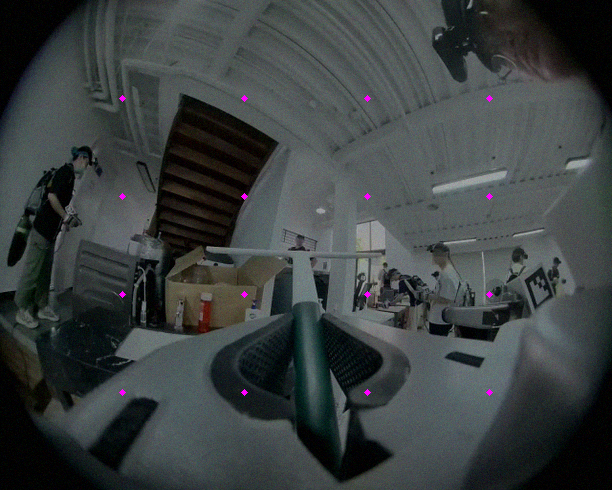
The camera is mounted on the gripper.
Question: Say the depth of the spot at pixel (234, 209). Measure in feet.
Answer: 7.0ft.

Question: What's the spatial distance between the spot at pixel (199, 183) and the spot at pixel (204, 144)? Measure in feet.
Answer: 1.7ft.

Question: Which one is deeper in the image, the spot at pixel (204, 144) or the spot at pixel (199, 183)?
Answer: The spot at pixel (199, 183).

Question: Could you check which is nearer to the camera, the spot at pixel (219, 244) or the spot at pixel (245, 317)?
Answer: The spot at pixel (245, 317).

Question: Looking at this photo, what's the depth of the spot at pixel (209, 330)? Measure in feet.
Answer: 2.1ft.

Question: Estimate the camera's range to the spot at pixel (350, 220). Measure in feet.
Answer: 5.9ft.

